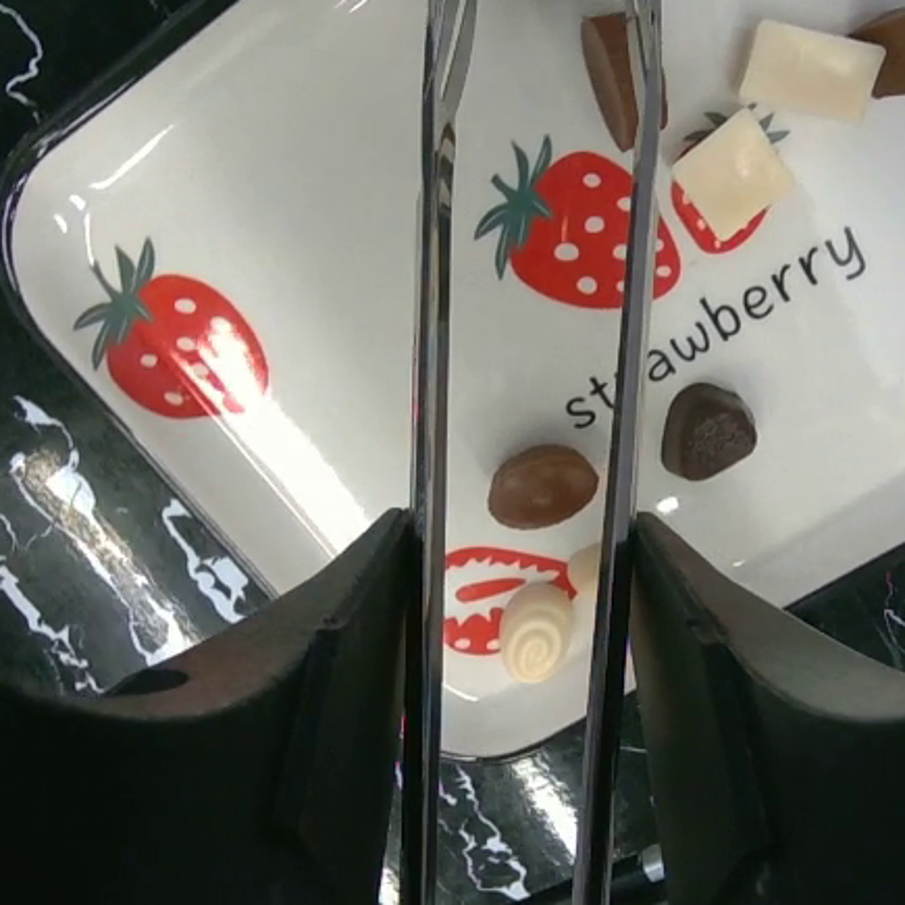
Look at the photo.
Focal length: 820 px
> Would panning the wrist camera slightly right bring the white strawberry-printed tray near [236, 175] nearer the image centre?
no
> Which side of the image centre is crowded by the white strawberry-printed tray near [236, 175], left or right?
left
